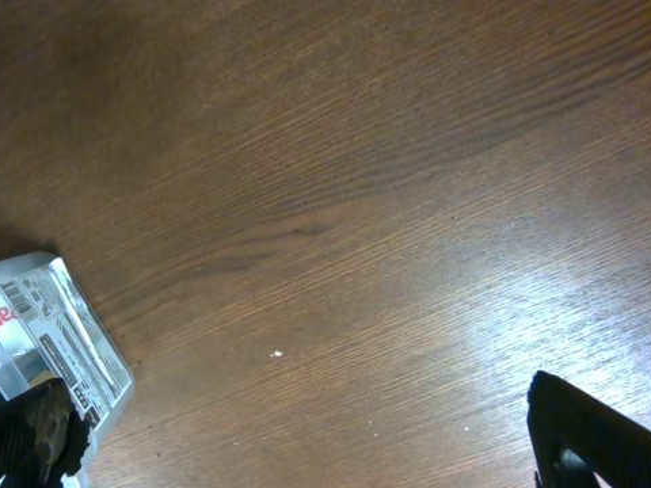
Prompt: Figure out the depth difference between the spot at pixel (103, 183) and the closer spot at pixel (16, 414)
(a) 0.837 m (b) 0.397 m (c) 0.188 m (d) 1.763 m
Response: c

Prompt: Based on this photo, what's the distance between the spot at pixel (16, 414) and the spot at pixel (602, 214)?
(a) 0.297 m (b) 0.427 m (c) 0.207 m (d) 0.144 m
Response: a

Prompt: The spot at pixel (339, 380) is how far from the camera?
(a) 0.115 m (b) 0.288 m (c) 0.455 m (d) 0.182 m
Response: b

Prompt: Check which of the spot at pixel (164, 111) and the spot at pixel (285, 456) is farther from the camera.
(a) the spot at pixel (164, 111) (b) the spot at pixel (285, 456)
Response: b

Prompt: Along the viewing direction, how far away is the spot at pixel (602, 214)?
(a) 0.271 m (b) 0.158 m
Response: a

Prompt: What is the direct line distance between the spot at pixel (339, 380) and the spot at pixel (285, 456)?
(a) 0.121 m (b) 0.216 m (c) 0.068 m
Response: c

